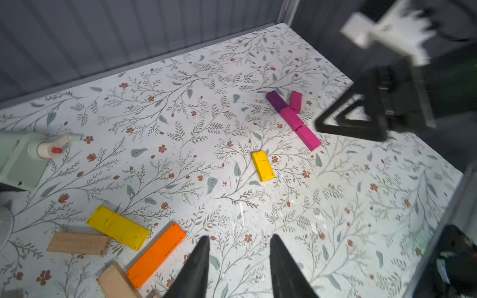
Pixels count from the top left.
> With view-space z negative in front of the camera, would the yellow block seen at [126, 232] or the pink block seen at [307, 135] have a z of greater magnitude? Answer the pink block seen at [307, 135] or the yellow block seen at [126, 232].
The pink block
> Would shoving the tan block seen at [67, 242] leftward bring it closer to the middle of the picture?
No
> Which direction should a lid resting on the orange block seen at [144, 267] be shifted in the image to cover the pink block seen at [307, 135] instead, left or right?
Right
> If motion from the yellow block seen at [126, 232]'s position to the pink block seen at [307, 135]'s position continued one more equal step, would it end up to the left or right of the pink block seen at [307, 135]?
Right
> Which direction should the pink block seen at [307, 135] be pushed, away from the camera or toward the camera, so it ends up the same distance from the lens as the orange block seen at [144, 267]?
Toward the camera
